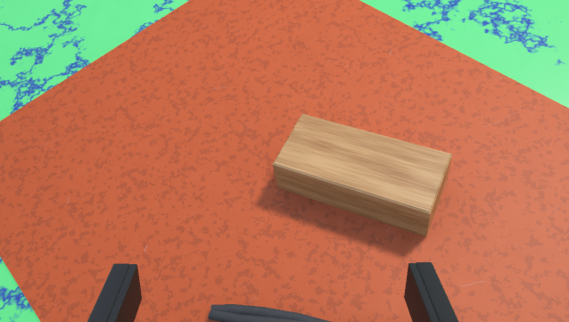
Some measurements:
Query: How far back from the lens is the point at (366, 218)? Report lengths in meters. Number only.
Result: 0.301
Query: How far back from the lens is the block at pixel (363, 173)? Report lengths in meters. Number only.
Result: 0.288
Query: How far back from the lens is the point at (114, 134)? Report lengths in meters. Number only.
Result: 0.367
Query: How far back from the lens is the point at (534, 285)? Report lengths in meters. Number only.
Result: 0.265
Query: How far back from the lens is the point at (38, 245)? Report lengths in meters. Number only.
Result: 0.320
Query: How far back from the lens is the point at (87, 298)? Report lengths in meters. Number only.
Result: 0.294
